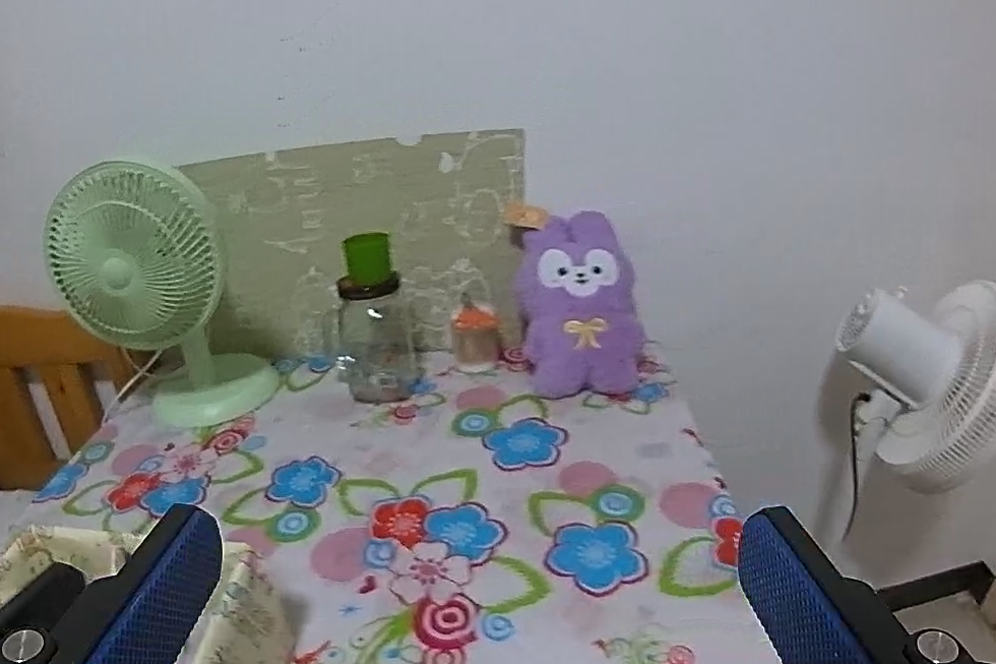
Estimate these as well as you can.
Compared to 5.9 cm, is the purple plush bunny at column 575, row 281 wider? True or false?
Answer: true
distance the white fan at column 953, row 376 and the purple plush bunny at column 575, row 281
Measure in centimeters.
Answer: 49.4 cm
